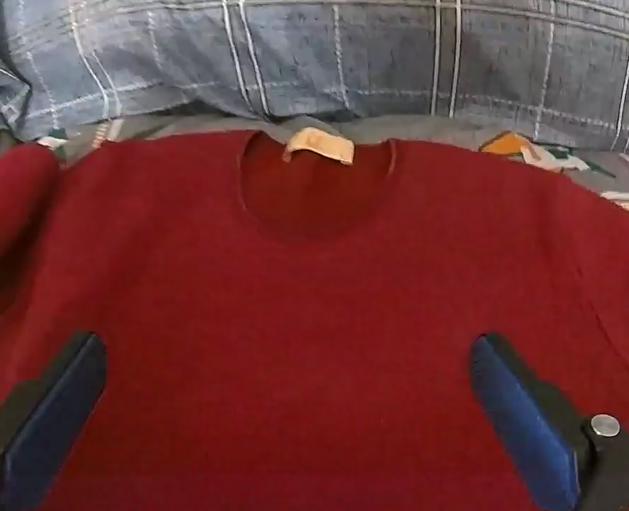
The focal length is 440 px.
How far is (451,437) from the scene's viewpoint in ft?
0.489

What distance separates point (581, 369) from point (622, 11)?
0.836 feet

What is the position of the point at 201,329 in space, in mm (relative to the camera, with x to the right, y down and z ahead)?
(-51, 35, 194)

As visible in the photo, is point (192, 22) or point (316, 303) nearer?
point (316, 303)

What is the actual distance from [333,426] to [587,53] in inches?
11.65

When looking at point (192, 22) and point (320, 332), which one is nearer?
point (320, 332)

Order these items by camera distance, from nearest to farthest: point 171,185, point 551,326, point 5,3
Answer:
point 551,326, point 171,185, point 5,3

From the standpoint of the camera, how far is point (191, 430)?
0.159m

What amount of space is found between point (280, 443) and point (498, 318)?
0.349 feet

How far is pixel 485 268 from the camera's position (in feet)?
0.662

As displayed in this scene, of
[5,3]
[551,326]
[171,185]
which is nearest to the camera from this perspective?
[551,326]

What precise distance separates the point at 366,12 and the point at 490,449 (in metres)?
0.272

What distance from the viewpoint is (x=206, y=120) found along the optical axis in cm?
33.0

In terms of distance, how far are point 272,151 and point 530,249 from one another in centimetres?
17.4

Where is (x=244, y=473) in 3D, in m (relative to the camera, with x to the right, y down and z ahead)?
(-0.024, 0.081, 0.147)

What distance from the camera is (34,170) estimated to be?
0.804 feet

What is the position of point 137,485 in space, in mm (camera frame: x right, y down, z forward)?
(-65, 91, 142)

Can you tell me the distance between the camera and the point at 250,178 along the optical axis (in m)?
0.266

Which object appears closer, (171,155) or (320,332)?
(320,332)

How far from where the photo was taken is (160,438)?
0.157m

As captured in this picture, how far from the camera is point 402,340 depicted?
0.598 feet

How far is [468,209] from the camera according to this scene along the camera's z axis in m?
0.229

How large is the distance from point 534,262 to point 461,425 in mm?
93
